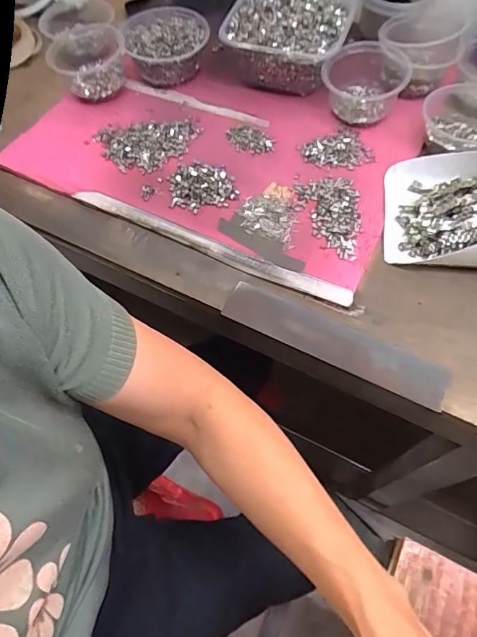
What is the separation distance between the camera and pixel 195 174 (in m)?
0.568

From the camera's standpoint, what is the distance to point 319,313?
0.491 m

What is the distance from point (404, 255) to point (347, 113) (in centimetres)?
23.0

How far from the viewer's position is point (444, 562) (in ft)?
1.332

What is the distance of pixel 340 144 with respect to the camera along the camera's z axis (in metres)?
0.582

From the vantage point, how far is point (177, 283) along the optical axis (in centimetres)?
51.7

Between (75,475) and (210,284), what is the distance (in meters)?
0.263

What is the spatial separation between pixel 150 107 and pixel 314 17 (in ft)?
0.873

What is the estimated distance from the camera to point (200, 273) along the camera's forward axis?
0.519 m

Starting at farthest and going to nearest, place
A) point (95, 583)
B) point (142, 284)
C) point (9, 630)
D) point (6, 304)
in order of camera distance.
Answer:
point (142, 284), point (95, 583), point (9, 630), point (6, 304)

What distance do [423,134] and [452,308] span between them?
0.271m

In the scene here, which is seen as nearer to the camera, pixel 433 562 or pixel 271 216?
pixel 433 562

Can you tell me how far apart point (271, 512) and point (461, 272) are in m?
0.354

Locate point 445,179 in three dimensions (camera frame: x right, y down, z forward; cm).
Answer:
(25.9, -17.3, 54.3)

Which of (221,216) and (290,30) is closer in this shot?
(221,216)

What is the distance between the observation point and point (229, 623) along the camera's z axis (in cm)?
54.5

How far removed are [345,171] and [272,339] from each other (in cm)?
25.8

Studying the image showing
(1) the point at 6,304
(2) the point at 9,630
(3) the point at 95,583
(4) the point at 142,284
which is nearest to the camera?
(1) the point at 6,304

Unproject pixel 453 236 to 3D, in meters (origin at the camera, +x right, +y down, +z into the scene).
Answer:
(0.242, -0.092, 0.489)

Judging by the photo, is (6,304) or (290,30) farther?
(290,30)

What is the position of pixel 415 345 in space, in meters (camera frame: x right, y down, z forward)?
(0.188, 0.029, 0.464)

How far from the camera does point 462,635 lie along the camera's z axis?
383mm

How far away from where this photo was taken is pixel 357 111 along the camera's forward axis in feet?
1.949
